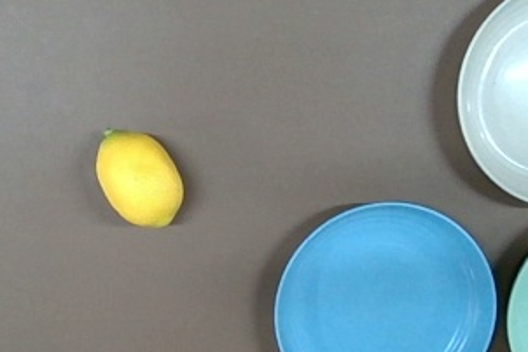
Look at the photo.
Grasp planning: width of the yellow lemon? Answer in a sentence. The real-world width of the yellow lemon is close to 6.8 centimeters.
The blue plate seen at 387,300 is how far from the yellow lemon seen at 137,174? Answer in a sentence. The distance from the yellow lemon seen at 137,174 to the blue plate seen at 387,300 is 26.1 centimeters.
Checking: how far is the blue plate from my camera right now? Answer in a sentence. The camera sees the blue plate at a depth of 62.0 centimeters.
